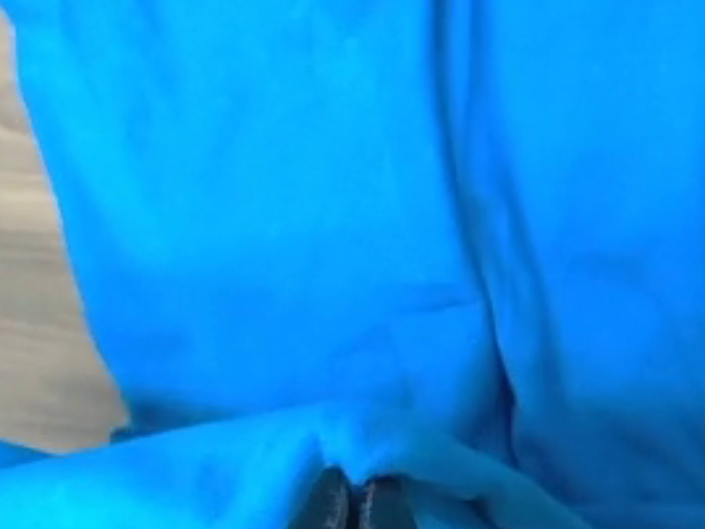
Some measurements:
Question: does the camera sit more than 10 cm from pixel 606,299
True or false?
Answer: True

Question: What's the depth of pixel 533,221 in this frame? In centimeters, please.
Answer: 24.3 cm

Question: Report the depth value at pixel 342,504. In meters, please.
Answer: 0.128 m

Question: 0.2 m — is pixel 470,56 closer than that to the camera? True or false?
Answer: False

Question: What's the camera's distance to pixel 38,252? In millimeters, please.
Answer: 374 mm

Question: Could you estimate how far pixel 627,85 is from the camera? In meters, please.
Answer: 0.225 m

